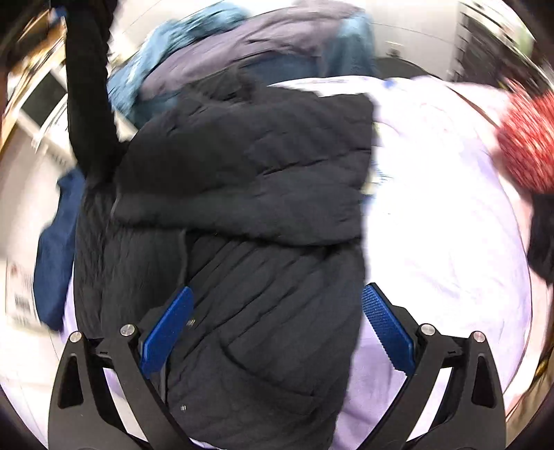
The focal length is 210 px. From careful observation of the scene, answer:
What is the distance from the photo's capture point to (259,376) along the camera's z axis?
0.18 m

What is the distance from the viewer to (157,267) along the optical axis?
27.9 centimetres

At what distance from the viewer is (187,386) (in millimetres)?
195

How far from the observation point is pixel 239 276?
0.25 metres

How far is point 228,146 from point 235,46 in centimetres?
63.7

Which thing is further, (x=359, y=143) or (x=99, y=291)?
(x=99, y=291)

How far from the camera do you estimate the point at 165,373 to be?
0.21m

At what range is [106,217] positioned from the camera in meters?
0.32

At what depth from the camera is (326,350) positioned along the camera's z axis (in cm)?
18.6

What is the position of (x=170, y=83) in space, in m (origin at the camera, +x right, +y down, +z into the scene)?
(-0.541, -0.730, 0.815)

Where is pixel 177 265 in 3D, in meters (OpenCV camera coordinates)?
(-0.139, 0.056, 0.274)

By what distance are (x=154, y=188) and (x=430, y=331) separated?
374mm

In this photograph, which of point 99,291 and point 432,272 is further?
point 99,291

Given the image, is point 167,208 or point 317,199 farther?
point 167,208

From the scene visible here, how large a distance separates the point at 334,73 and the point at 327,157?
0.61m

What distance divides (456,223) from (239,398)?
33.2cm

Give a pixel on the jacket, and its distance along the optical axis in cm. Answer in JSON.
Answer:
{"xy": [242, 193], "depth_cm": 26.4}

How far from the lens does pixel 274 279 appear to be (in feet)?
0.77
